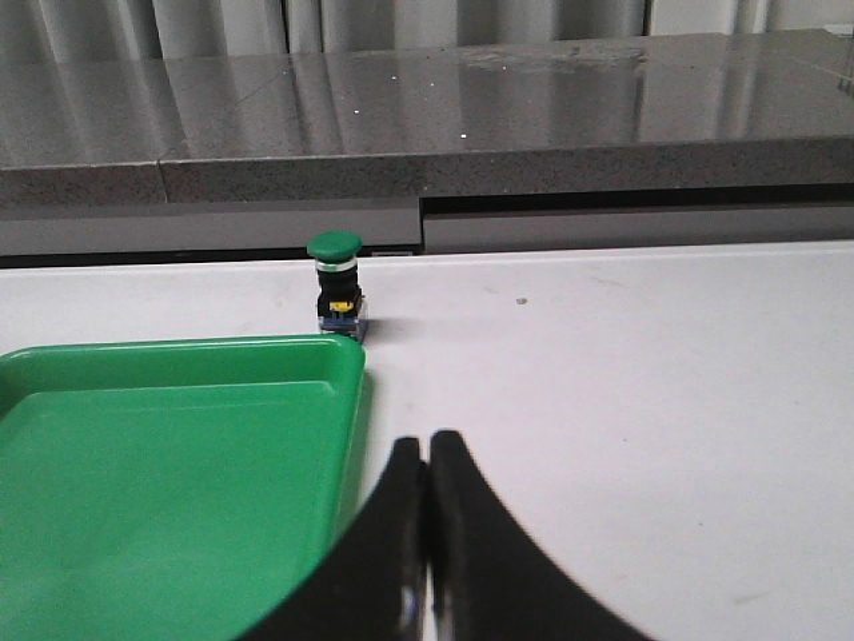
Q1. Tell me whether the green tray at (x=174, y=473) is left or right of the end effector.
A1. left

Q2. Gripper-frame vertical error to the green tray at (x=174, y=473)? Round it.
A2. 6 inches down

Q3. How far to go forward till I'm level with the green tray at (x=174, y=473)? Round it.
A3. 9 inches

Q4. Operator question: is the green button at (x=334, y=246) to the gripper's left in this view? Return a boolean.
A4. true

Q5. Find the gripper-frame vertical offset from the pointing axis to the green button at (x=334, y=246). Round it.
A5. 2 inches down

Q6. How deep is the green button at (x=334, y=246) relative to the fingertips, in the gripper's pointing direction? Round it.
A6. 13 inches

